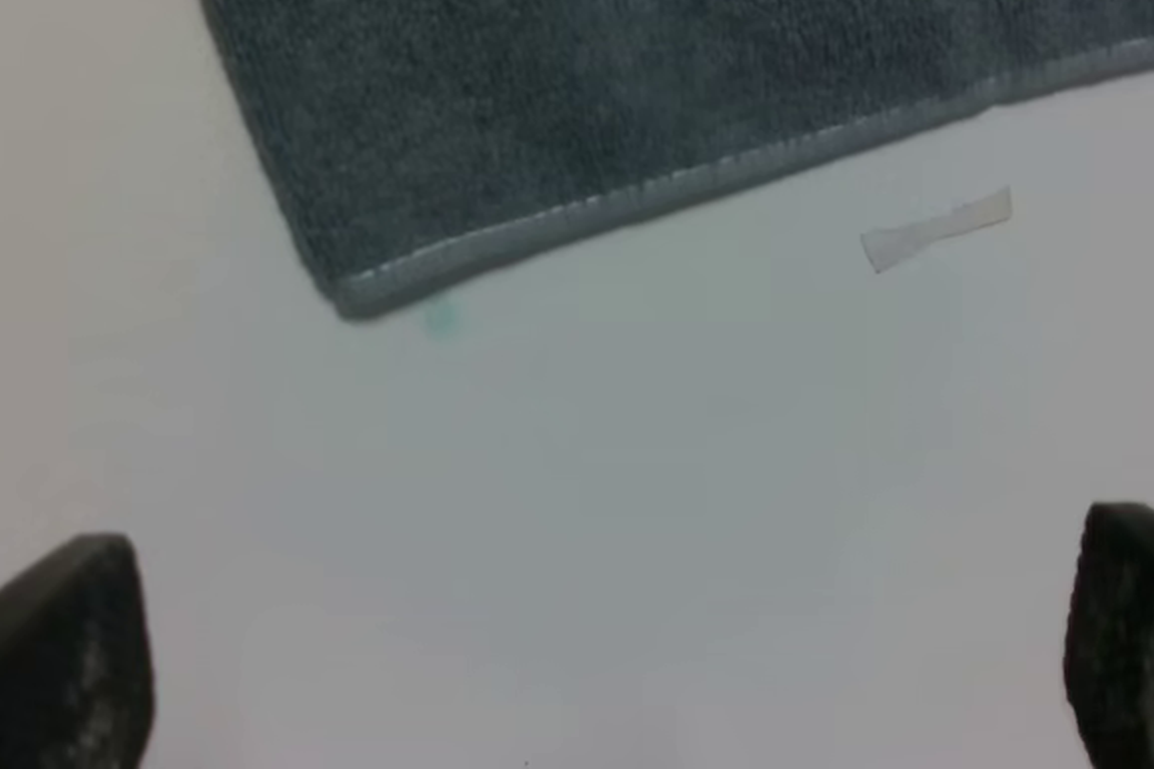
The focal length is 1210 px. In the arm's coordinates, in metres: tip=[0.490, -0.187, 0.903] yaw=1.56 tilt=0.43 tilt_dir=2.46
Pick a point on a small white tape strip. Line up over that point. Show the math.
Small white tape strip: at (887, 248)
Spot straight below the gripper: (377, 383)
Error right in the picture ≈ 0.123 m
Error up in the picture ≈ 0.029 m
Picture right, in the arm's axes = (cos(yaw), sin(yaw)) = (cos(1.56), sin(1.56)) = (0.011, 1.000)
Picture up, in the arm's axes = (-sin(yaw), cos(yaw)) = (-1.000, 0.011)
Move = error right * picture right + error up * picture up = 0.123 * (0.011, 1.000) + 0.029 * (-1.000, 0.011) = (-0.028, 0.123) m
Target = tip + move = (0.490, -0.187) + (-0.028, 0.123) = (0.462, -0.064) m
Length of the move = sqrt((-0.028)^2 + 0.123^2) = 0.126 m
Lined up already (within 0.02 m)? 0.126 >= 0.02, so no
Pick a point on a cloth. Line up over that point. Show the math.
Cloth: at (514, 30)
Spot straight below the gripper: (377, 383)
Error right in the picture ≈ 0.027 m
Error up in the picture ≈ 0.076 m
Picture right, in the arm's axes = (cos(yaw), sin(yaw)) = (cos(1.56), sin(1.56)) = (0.011, 1.000)
Picture up, in the arm's axes = (-sin(yaw), cos(yaw)) = (-1.000, 0.011)
Move = error right * picture right + error up * picture up = 0.027 * (0.011, 1.000) + 0.076 * (-1.000, 0.011) = (-0.076, 0.028) m
Target = tip + move = (0.490, -0.187) + (-0.076, 0.028) = (0.414, -0.159) m
Length of the move = sqrt((-0.076)^2 + 0.028^2) = 0.081 m
Lined up already (within 0.02 m)? 0.081 >= 0.02, so no
